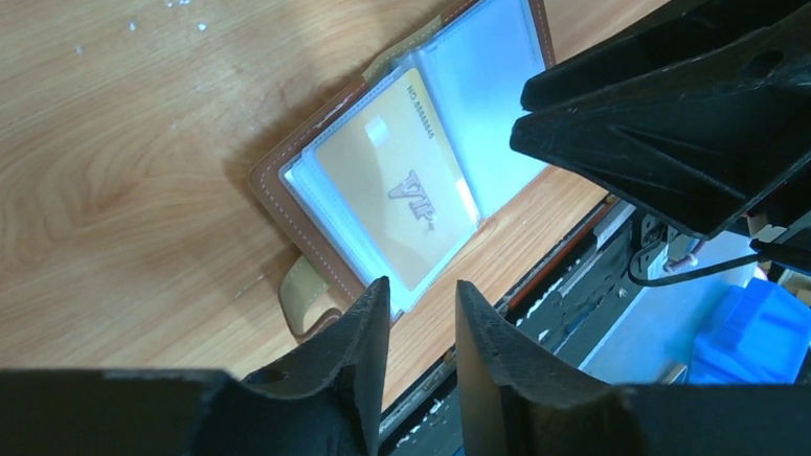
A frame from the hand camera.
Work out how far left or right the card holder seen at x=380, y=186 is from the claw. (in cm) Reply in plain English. The lateral move that lines the hand up with the card holder seen at x=380, y=186 is 1.7 cm left.
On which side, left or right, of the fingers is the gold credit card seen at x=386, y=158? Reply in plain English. Relative to my fingers, the gold credit card seen at x=386, y=158 is on my left.
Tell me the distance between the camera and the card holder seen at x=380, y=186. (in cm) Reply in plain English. The z-distance from the camera to the card holder seen at x=380, y=186 is 18.2 cm.
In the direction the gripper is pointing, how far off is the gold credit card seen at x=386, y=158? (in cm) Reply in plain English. Projected onto the approach axis, the distance from the fingertips to the gold credit card seen at x=386, y=158 comes to 5.6 cm.
